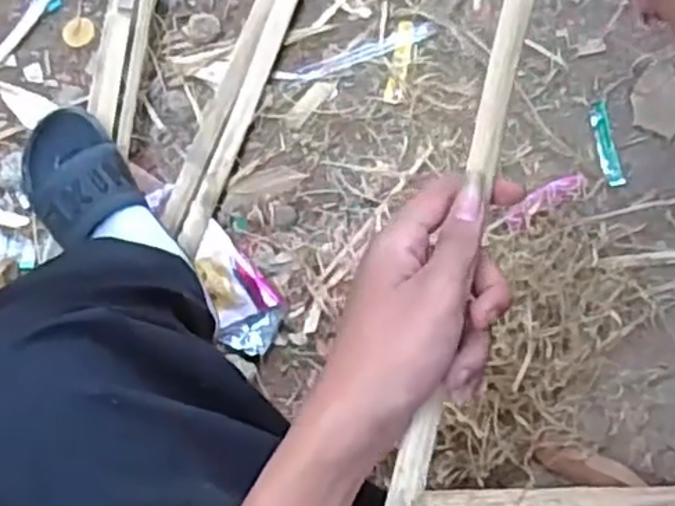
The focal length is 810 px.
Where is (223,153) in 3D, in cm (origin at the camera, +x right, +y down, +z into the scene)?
(-12.5, -10.8, 88.0)

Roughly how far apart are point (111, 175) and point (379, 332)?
512 mm

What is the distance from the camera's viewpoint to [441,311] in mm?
362

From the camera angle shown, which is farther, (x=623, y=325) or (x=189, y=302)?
(x=623, y=325)

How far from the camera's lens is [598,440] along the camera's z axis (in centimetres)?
81.8

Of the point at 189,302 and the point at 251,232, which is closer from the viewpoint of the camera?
the point at 189,302

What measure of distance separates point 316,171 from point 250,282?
142mm

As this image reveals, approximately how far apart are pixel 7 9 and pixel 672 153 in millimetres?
751

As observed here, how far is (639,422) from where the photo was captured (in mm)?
821

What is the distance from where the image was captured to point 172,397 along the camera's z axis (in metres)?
0.402

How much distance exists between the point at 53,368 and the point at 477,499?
1.552ft

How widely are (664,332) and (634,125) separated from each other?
215 mm

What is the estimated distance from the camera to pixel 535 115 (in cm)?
88.3

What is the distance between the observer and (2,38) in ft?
3.033

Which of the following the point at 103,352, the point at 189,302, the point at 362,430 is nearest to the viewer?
the point at 362,430

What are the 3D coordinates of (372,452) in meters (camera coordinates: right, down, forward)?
(0.015, 0.089, 0.357)

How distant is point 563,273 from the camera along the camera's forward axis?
83.4 centimetres

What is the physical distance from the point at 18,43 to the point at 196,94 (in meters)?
0.222

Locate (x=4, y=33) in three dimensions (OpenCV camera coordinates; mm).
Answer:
(-388, -255, 924)

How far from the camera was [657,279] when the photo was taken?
33.16 inches

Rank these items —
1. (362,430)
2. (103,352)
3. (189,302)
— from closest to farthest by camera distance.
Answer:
(362,430), (103,352), (189,302)

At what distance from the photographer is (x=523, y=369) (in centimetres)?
81.6
